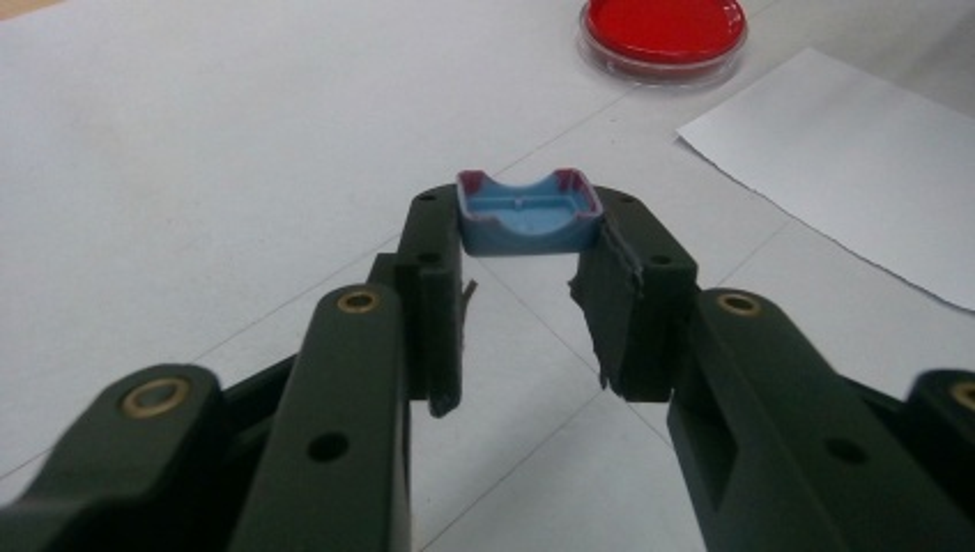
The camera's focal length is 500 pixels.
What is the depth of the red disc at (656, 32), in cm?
23.5
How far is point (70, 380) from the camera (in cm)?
15.6
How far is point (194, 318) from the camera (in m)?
0.168
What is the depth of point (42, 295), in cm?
17.5
